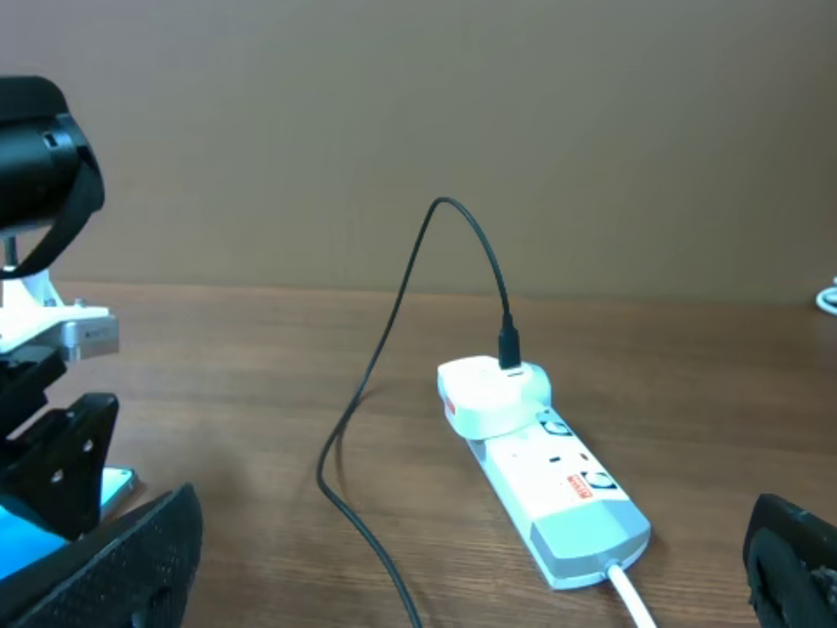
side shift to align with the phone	Left by 10.4 inches
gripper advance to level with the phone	6.2 inches
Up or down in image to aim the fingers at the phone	Down
